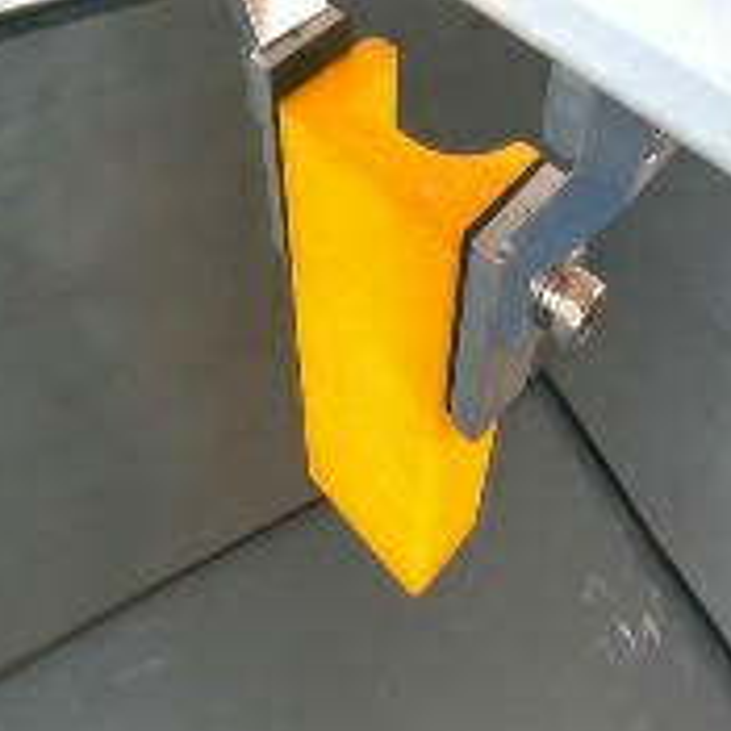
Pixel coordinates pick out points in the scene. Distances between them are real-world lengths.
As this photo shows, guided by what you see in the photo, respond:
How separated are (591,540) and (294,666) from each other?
0.182m

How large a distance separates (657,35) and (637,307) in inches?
14.03

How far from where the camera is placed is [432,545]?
0.173 meters

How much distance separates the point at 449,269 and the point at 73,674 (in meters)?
0.289

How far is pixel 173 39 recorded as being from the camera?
320 millimetres

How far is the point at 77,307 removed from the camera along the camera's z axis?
0.310 metres

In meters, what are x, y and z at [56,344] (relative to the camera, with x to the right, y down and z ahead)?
(-0.146, -0.007, 0.307)

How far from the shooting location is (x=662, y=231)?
1.319 feet

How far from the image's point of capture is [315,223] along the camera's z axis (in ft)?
0.453

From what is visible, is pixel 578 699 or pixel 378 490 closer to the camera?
pixel 378 490

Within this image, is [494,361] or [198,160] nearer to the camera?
[494,361]

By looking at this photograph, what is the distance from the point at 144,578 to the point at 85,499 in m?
0.043

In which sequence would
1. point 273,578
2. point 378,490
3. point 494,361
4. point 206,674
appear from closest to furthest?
point 494,361 < point 378,490 < point 206,674 < point 273,578

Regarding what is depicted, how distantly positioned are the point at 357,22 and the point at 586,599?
0.269 metres

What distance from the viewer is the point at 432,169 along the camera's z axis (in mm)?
123

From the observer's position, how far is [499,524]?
0.381 metres

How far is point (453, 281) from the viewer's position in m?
0.115

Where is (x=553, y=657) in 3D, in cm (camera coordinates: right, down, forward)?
(10.1, 11.8, 34.3)

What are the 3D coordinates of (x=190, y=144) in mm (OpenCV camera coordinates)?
(-86, -82, 326)

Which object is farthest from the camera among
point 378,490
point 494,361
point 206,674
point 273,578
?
point 273,578

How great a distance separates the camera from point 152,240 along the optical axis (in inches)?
12.68

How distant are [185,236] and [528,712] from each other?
25.2 cm
